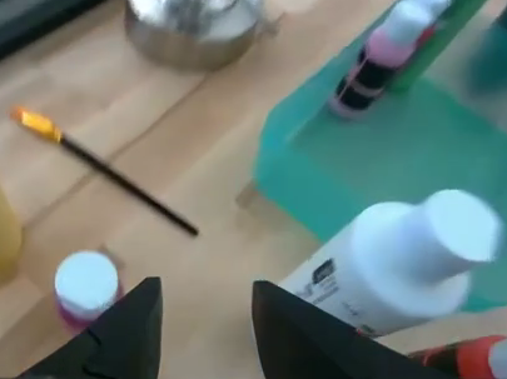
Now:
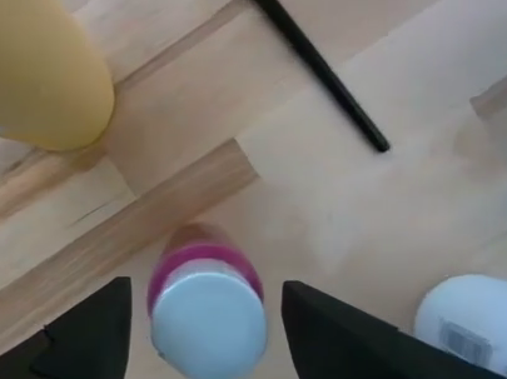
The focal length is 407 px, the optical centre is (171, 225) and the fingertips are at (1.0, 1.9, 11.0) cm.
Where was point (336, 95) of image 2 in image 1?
[161, 210]
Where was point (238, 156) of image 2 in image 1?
[109, 255]
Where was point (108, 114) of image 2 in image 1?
[18, 246]
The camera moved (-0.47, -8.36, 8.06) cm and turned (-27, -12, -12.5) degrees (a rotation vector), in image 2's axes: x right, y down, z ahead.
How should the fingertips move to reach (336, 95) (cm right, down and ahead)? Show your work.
Same point in image 1: (161, 210)
Lens distortion: small
With the camera's turn undone = (161, 210) rotated by (27, 12, 12.5) degrees = (281, 5)
Shift in y = 5 - 95 = -90 px
Pixels from centre = 5 - 225 = -220 px
Depth = (focal length × move down - pixels from centre × move ahead) / shift = (407 × (-8.36) - (-220) × 8.06) / (-90) = (-3402.52 - (-1773.2)) / (-90) = -1629.32 / (-90) = 18.1 cm
Right of the camera = (x - centre x) × depth / focal length = (336 - 171) × 18.1 / 407 = 7.3 cm
Down from the camera = (y - centre y) × depth / focal length = (95 - 225) × 18.1 / 407 = -5.8 cm
From the fingertips = (right, down, depth) - fingertips = (7.3, -5.8, 18.1) - (1.0, 1.9, 11.0) = (6.3, -7.7, 7.1) cm
Would the fingertips close on that exact spot? no
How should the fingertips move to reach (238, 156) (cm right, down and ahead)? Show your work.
Same point in image 1: (109, 255)
Lens distortion: small
With the camera's turn undone = (109, 255) rotated by (27, 12, 12.5) degrees = (211, 50)
Shift in y = 50 - 156 = -106 px
Pixels from centre = 50 - 225 = -175 px
Depth = (focal length × move down - pixels from centre × move ahead) / shift = (407 × (-8.36) - (-175) × 8.06) / (-106) = (-3402.52 - (-1410.5)) / (-106) = -1992.02 / (-106) = 18.8 cm
Right of the camera = (x - centre x) × depth / focal length = (238 - 171) × 18.8 / 407 = 3.1 cm
Down from the camera = (y - centre y) × depth / focal length = (156 - 225) × 18.8 / 407 = -3.2 cm
From the fingertips = (right, down, depth) - fingertips = (3.1, -3.2, 18.8) - (1.0, 1.9, 11.0) = (2.1, -5.1, 7.8) cm
Would the fingertips close on that exact spot? no
